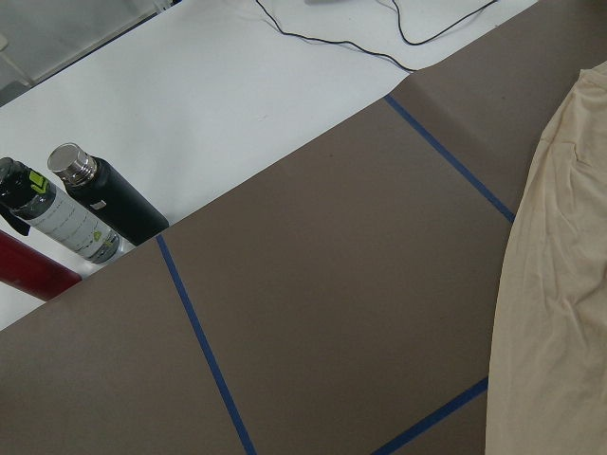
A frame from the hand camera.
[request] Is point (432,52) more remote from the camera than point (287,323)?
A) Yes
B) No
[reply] A)
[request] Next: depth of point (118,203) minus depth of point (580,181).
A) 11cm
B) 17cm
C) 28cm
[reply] A)
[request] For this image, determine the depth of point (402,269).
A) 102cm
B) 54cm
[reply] B)
